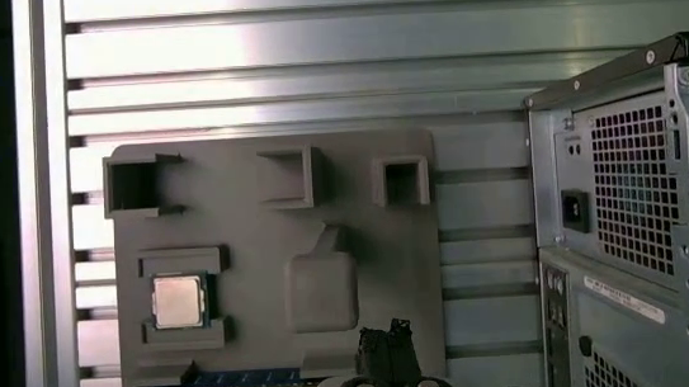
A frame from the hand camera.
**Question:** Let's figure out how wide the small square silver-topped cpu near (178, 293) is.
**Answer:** 3.4 cm

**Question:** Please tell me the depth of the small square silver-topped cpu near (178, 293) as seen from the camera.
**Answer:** 32.6 cm

